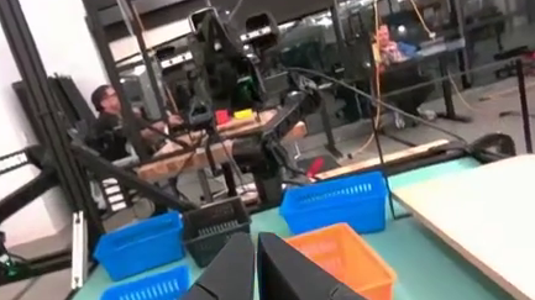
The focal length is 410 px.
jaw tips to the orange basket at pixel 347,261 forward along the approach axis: 0.318 m
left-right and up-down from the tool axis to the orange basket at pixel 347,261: right by 0.135 m and down by 0.191 m
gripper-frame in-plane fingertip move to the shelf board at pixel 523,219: right by 0.285 m and down by 0.113 m
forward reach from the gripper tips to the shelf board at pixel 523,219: 0.265 m
